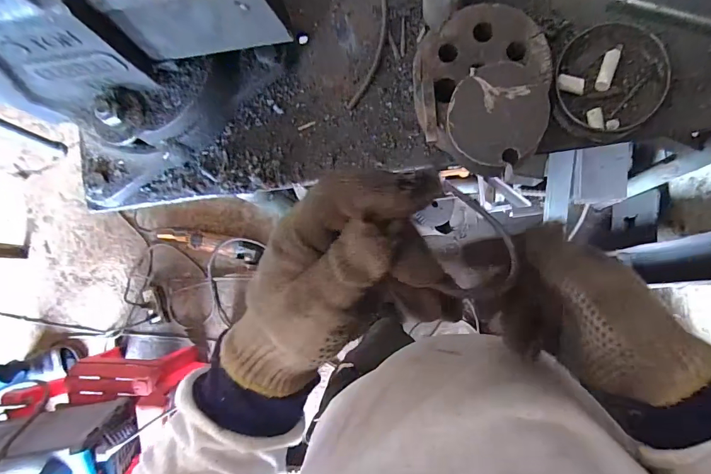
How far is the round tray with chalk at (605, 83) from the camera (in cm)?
34.4
